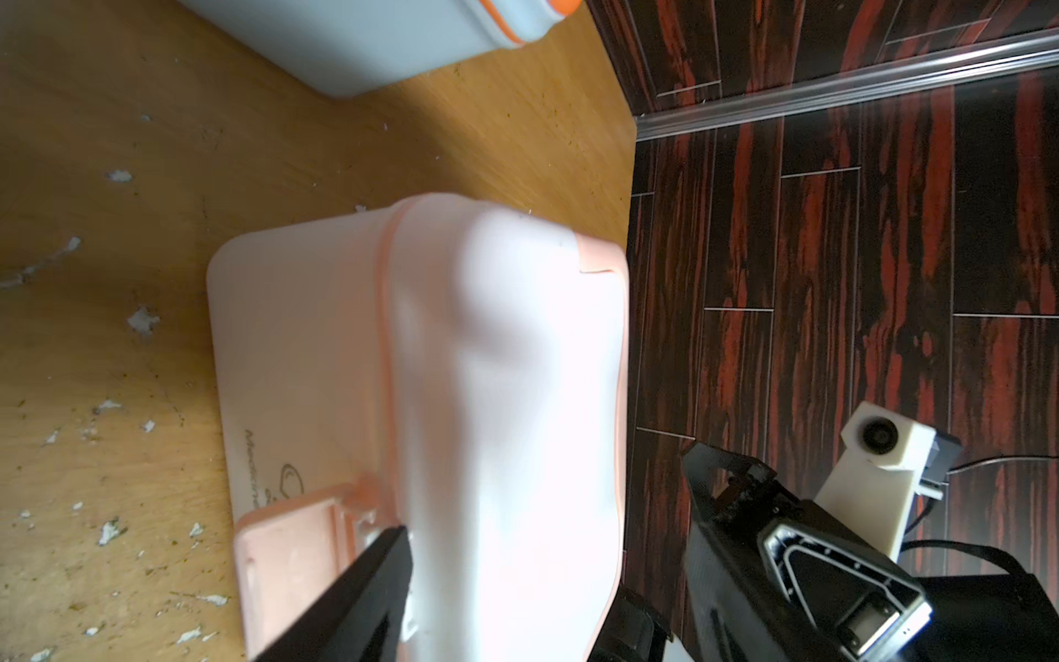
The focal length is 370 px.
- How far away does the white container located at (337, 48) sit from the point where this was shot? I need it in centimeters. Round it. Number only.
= 16
